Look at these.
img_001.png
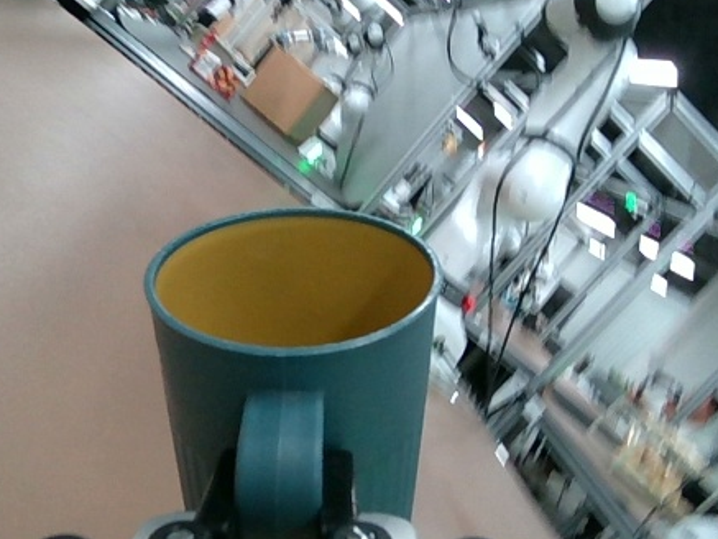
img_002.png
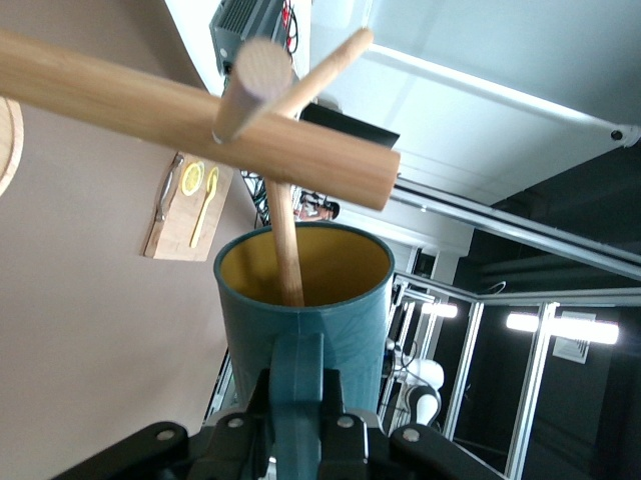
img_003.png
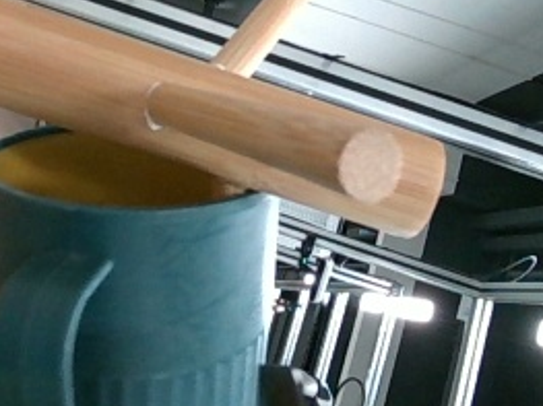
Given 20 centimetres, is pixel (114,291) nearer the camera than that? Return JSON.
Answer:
{"answer": true}
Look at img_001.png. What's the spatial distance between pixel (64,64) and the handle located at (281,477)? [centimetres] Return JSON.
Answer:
{"answer_cm": 112.8}
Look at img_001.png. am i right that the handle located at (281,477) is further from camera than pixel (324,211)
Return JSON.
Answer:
{"answer": false}
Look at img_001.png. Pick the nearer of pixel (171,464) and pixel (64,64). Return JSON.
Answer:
{"answer": "pixel (171,464)"}
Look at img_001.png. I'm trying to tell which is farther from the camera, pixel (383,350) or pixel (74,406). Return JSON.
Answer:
{"answer": "pixel (74,406)"}
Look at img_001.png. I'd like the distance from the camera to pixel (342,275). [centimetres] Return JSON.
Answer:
{"answer_cm": 20.1}
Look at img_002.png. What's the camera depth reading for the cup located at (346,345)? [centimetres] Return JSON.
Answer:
{"answer_cm": 14.5}
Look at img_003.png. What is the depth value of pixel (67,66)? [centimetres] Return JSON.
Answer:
{"answer_cm": 16.9}
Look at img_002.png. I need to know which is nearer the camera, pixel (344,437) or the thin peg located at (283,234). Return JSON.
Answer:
{"answer": "pixel (344,437)"}
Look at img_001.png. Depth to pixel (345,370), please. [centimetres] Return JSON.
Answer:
{"answer_cm": 13.8}
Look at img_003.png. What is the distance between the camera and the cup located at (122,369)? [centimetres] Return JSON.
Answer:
{"answer_cm": 15.6}
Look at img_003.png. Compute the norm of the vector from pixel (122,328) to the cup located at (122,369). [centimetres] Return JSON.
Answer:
{"answer_cm": 0.8}
